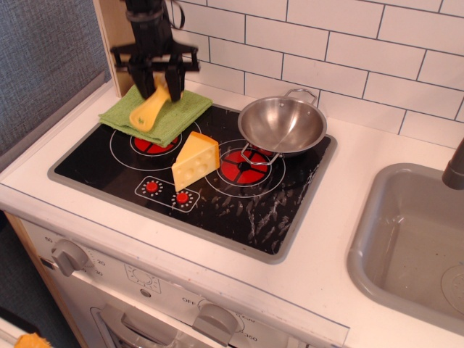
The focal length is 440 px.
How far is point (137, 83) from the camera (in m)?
0.523
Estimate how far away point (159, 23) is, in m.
0.478
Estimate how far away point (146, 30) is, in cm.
47.3
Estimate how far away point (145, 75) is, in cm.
52.5
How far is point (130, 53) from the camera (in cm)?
49.9
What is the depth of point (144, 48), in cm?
49.0
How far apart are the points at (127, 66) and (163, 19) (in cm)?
7.1
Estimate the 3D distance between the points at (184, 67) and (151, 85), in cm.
6.0
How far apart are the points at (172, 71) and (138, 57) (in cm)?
4.5
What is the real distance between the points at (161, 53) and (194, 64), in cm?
3.9
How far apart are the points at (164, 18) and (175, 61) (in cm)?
4.8
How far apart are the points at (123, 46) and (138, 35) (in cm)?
3.9
